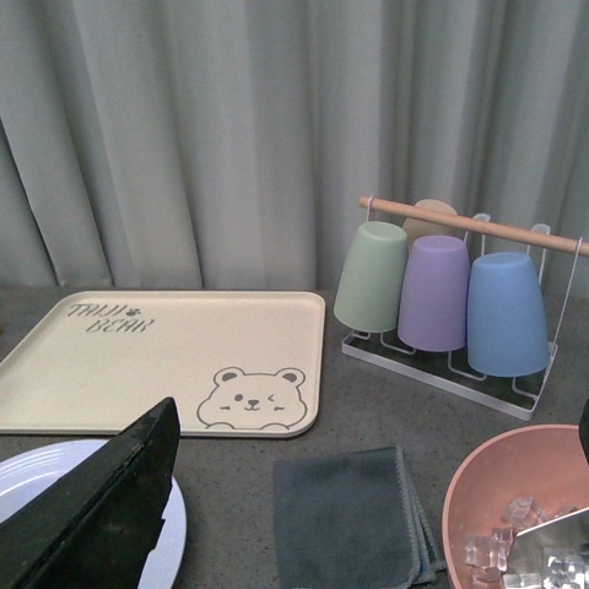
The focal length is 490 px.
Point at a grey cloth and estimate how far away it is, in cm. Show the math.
Position in the image: (351, 528)
Opposite edges: (275, 532), (423, 514)
Apparent span = √((423 - 275)² + (532 - 514)²) = 149 px
Physical span ≈ 12.2 cm
Depth = focal length · physical span / apparent span = 490 · 12.2 / 149 = 40.1 cm
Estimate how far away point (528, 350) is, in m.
0.461
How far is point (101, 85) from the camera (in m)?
0.585
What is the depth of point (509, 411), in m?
0.514
